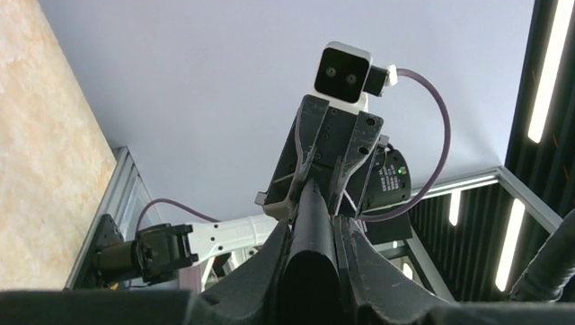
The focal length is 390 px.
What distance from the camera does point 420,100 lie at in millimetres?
903

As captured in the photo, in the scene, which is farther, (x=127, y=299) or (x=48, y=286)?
(x=48, y=286)

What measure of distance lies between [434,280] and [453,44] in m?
3.71

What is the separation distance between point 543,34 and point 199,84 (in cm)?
240.3

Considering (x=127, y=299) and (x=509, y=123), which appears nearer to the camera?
(x=127, y=299)

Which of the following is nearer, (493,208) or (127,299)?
(127,299)

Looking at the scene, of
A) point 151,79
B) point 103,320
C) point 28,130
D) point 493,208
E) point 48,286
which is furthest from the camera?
point 493,208

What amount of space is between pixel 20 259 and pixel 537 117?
9.184 feet

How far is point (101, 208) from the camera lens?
0.70 m

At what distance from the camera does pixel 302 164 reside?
0.26 metres

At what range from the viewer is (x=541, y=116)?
7.859ft

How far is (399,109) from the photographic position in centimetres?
91.0

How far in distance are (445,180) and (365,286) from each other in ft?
3.48

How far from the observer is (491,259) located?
3551mm

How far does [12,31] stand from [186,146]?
38.9 centimetres

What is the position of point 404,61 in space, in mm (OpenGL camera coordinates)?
(261, 224, -848)

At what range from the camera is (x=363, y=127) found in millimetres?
300

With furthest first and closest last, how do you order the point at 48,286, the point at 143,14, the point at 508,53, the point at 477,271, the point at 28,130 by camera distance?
the point at 477,271
the point at 508,53
the point at 143,14
the point at 28,130
the point at 48,286

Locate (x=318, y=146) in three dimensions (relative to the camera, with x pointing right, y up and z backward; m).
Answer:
(0.025, 0.012, -0.309)

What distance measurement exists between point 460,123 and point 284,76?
46.8 cm

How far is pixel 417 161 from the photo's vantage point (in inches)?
39.52

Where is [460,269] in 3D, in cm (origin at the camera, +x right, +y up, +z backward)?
(182.7, -113.3, -391.8)

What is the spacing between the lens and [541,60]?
236.4 centimetres
